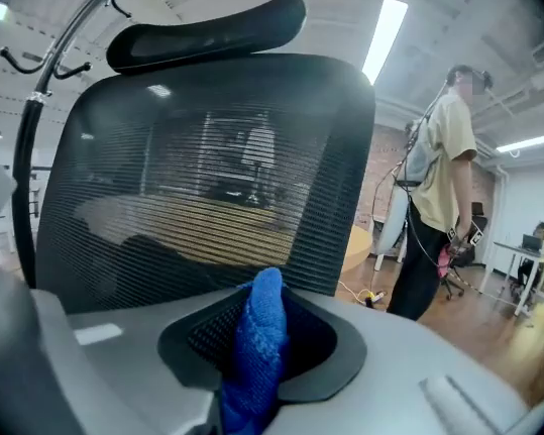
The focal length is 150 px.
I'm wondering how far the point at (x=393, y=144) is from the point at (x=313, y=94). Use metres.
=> That's roughly 3.138 m.
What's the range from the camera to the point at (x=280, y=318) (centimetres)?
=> The point at (x=280, y=318) sits about 8.0 cm away.
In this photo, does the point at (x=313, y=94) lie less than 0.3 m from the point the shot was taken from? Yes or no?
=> yes
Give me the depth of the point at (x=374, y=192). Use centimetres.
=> Somewhere near 234.7 cm.
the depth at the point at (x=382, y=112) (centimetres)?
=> Somewhere near 200.1 cm.
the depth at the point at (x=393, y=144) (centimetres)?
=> Maybe 215.5 cm.
